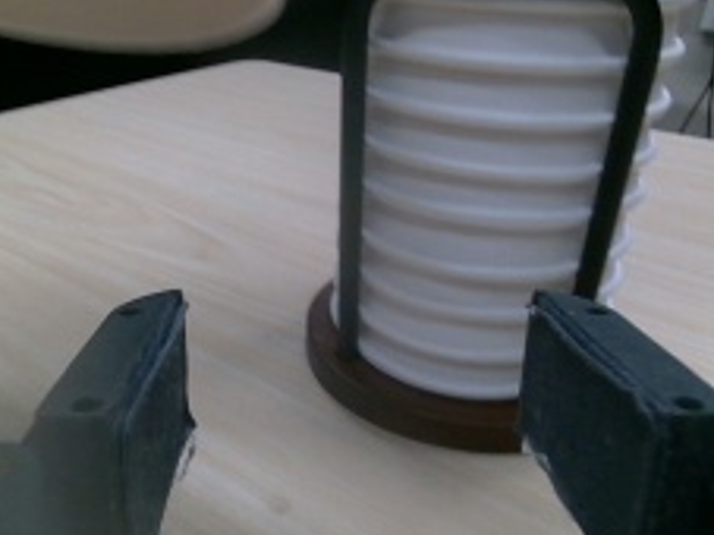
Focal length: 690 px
Along the viewing direction, how far away is the point at 268,391 (centimetres)? Roughly is fine. Don't use digits.
Answer:
twenty-two centimetres
What's the distance between the point at 674,498 and the point at 218,272 (centimetres)? Roughly is fine. Don't use digits.
Answer:
twenty-three centimetres
Which of the point at 325,152 and the point at 608,231 is at the front, depth-wise?
Answer:
the point at 608,231
Tell me the distance from the viewpoint to the point at 674,498. Give it in centimetres. Roughly is fine. Don't use digits.
Answer:
eight centimetres
